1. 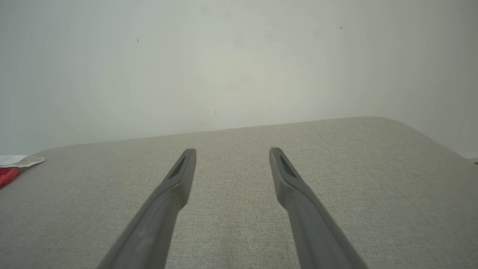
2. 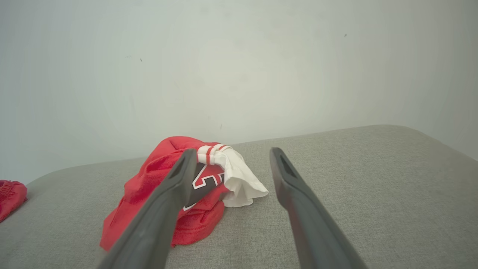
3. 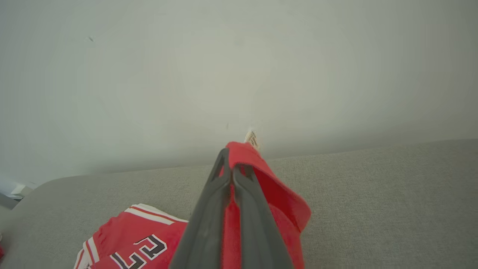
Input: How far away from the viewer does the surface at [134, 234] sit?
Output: approximately 26.2 centimeters
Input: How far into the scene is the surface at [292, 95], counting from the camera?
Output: approximately 35.1 centimeters
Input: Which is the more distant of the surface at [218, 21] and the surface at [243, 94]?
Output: the surface at [243, 94]
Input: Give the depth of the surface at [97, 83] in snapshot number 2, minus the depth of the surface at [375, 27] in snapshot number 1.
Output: 11.2 centimeters
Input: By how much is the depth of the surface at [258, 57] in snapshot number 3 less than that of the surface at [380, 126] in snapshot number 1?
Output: 7.4 centimeters
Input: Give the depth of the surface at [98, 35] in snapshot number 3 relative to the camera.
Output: approximately 32.1 centimeters
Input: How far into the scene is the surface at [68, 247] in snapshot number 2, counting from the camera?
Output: approximately 24.9 centimeters
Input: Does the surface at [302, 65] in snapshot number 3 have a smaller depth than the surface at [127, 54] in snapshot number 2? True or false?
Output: true
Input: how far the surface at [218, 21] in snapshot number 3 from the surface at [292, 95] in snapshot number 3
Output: approximately 17.9 centimeters
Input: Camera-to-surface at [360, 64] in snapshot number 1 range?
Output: approximately 51.0 centimeters
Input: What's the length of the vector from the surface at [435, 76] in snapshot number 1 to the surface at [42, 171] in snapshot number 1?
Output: approximately 104.5 centimeters
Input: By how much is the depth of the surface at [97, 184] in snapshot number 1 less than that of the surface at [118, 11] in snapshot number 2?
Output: 17.2 centimeters
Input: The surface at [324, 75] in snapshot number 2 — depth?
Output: approximately 51.1 centimeters
